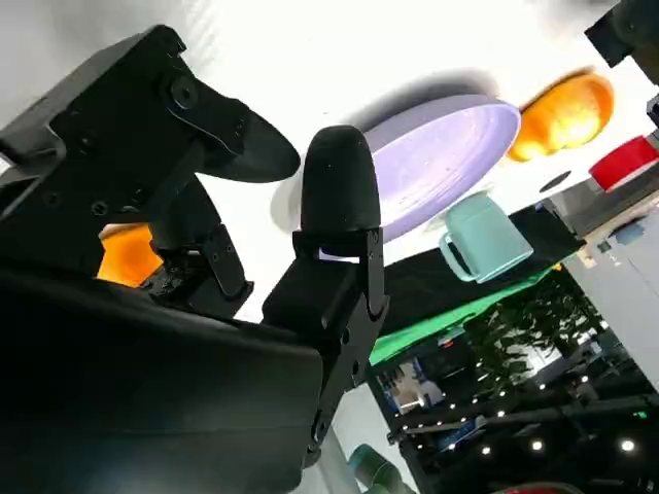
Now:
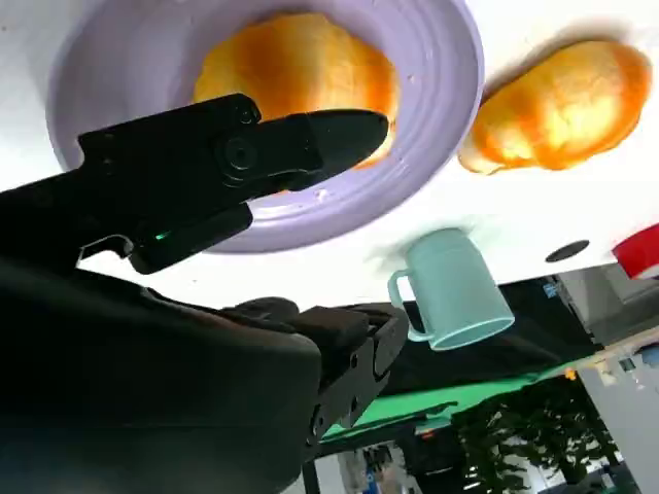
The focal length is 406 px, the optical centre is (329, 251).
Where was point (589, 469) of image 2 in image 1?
[580, 341]
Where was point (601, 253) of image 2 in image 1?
[580, 175]
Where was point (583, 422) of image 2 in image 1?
[570, 303]
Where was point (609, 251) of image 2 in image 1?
[586, 172]
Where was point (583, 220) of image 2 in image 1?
[567, 160]
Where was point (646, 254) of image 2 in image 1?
[616, 168]
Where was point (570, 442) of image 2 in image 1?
[562, 322]
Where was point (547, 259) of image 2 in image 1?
[540, 190]
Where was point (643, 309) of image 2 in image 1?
[612, 196]
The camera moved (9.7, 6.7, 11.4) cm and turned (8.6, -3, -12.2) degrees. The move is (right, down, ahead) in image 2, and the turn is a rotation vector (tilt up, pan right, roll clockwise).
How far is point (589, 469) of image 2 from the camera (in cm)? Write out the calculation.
In image 1: (580, 341)
Lens distortion: small
Corrected for the turn = (580, 341) rotated by (-8.6, 3, 12.2) degrees = (592, 471)
Parallax in x = 592 - 589 = 3 px, too small to triangulate
Estimated depth ≈ 366.4 cm
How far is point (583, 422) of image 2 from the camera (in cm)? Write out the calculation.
In image 1: (570, 303)
Lens distortion: small
Corrected for the turn = (570, 303) rotated by (-8.6, 3, 12.2) degrees = (586, 426)
Parallax in y = 426 - 422 = 4 px, too small to triangulate
Estimated depth ≈ 363.9 cm
